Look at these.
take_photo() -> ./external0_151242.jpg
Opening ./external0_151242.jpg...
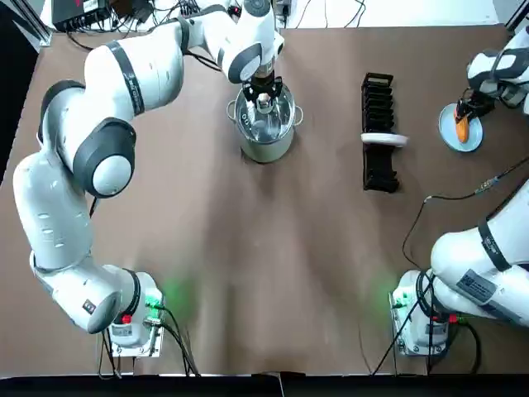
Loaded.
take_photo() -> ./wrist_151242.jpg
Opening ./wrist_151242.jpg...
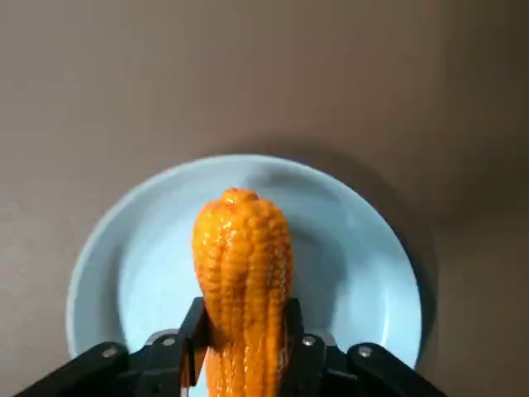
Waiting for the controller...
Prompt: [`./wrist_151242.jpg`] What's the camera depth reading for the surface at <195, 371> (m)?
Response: 0.116 metres.

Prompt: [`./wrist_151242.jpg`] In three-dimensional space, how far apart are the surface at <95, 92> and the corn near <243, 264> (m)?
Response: 0.127 metres.

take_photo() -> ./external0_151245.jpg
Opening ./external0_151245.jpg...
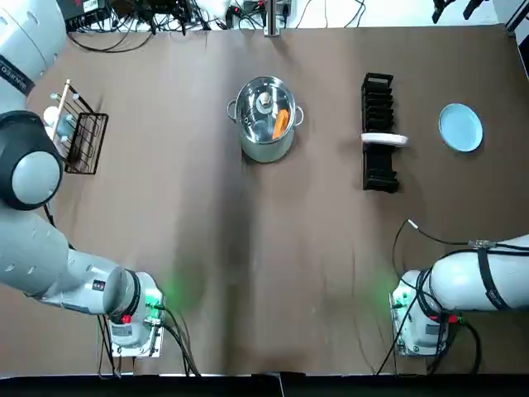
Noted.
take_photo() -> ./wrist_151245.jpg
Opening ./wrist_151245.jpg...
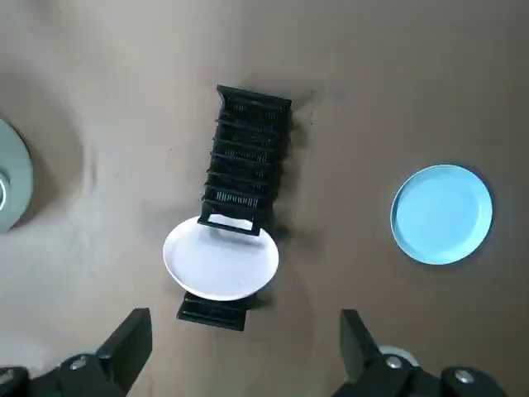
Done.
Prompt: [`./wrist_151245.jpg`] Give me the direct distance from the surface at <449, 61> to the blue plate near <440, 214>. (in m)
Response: 0.271 metres.

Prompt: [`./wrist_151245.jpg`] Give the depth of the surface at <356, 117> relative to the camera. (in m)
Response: 0.573 metres.

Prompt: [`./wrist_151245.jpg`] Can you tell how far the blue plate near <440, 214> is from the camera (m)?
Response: 0.591 metres.

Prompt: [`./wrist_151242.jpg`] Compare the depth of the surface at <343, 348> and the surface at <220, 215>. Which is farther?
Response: The surface at <343, 348>.

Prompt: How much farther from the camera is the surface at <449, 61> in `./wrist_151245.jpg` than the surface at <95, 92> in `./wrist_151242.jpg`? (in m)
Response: 0.386 metres.

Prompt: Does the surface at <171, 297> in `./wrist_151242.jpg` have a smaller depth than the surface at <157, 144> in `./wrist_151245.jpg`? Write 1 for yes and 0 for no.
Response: 1

